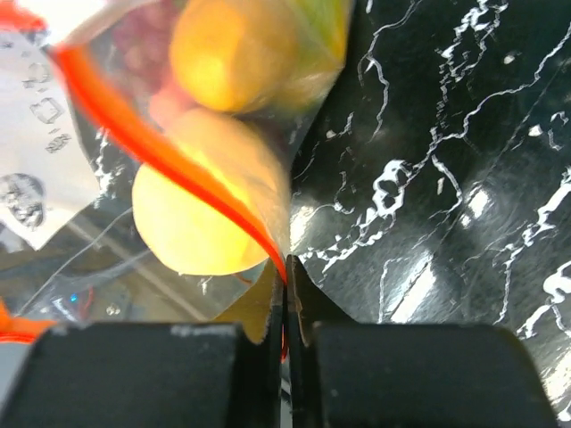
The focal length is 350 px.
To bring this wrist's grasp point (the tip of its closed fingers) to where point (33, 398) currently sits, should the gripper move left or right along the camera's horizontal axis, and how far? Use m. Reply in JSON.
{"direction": "left", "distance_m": 0.020}

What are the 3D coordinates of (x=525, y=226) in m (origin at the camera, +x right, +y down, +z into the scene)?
(0.157, 0.006, 0.229)

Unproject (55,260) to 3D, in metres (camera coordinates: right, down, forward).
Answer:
(-0.260, 0.048, 0.385)

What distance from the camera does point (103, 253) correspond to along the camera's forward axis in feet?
1.313

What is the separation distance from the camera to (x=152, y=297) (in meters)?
0.384

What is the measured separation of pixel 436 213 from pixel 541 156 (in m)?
0.072

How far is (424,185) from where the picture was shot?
0.253 meters

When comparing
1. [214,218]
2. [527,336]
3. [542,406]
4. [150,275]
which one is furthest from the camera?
[150,275]

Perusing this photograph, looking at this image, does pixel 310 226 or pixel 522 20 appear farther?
pixel 310 226

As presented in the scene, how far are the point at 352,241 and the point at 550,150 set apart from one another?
144 millimetres

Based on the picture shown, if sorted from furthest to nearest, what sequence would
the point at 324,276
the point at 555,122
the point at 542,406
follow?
1. the point at 324,276
2. the point at 555,122
3. the point at 542,406

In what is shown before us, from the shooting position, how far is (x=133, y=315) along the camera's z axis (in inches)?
15.70

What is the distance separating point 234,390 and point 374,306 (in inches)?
10.27

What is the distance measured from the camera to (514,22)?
0.217m

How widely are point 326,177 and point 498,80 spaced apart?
133 millimetres

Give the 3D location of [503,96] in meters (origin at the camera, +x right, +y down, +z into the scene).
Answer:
(0.140, -0.079, 0.225)

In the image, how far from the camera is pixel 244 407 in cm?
4.5

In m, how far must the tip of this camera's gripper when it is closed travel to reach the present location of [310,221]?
0.147

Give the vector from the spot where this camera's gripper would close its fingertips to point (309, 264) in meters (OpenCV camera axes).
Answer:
(0.019, 0.020, 0.151)

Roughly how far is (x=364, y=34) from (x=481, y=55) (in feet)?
0.267

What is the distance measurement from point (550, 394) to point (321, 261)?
18.3 cm

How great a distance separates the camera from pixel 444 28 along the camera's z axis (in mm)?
233

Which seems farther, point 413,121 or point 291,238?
point 291,238

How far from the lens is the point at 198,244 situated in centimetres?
16.3

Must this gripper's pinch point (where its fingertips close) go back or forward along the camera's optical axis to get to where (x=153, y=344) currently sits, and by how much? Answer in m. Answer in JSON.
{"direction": "back", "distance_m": 0.117}

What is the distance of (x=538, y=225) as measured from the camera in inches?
8.91

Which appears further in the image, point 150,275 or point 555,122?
point 150,275
